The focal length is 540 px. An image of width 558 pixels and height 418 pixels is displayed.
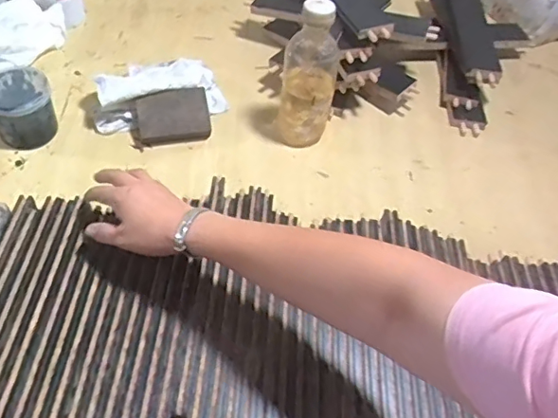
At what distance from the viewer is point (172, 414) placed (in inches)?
19.20

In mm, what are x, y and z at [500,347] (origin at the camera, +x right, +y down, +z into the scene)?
(122, 76, 302)

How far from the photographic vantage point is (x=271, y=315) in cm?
55.7

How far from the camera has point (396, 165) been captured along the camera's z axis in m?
0.790

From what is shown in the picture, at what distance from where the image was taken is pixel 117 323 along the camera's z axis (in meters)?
0.535

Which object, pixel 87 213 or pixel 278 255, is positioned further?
pixel 87 213

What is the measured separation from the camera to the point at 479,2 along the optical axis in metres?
1.038

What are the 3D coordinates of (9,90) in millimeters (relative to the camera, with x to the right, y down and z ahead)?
(-367, -161, 724)

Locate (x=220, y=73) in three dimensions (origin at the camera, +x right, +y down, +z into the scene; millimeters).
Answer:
(-96, -221, 875)

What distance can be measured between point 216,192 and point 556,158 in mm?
559

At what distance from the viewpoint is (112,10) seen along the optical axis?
0.955m

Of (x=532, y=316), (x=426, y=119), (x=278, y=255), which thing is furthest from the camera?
(x=426, y=119)

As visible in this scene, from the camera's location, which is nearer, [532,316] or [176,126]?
[532,316]

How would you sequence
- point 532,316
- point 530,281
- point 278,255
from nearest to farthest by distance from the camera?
point 532,316, point 278,255, point 530,281

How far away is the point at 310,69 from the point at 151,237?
340 mm

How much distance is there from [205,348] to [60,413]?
139mm

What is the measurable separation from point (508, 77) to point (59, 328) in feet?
2.759

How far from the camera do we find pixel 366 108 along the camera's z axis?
2.847 ft

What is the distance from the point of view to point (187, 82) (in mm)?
786

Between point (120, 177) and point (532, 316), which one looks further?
point (120, 177)

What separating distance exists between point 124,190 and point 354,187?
33.8 cm

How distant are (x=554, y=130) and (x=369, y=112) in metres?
0.312

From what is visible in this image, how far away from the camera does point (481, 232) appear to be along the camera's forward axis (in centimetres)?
73.7
